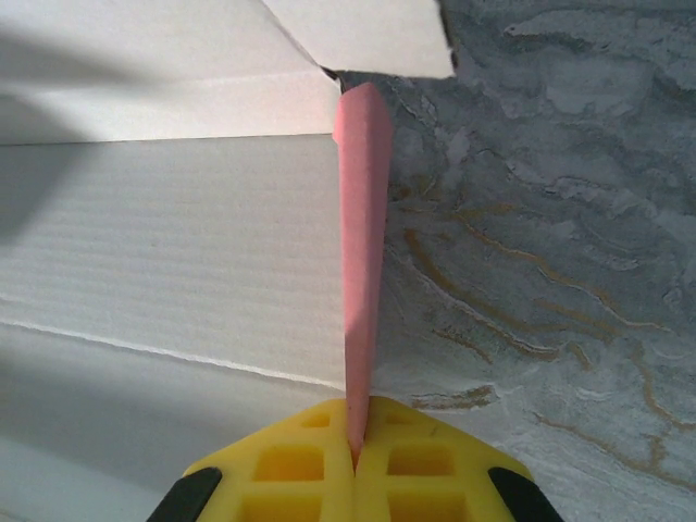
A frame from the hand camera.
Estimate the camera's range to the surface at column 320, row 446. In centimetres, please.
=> 7.1 centimetres
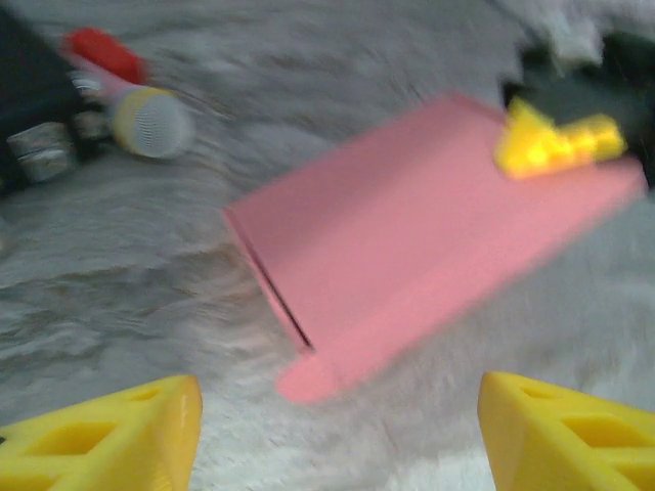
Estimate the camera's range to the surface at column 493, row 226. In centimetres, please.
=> 21.5 centimetres
